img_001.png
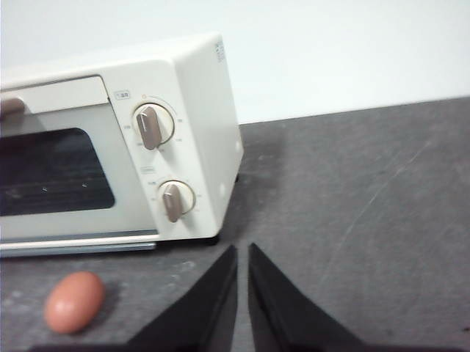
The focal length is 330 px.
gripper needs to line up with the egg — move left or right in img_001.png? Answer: left
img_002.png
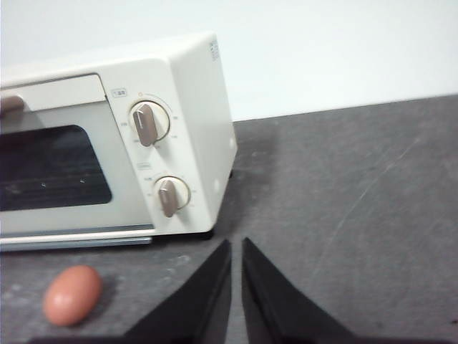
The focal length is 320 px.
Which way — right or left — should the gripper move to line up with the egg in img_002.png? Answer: left
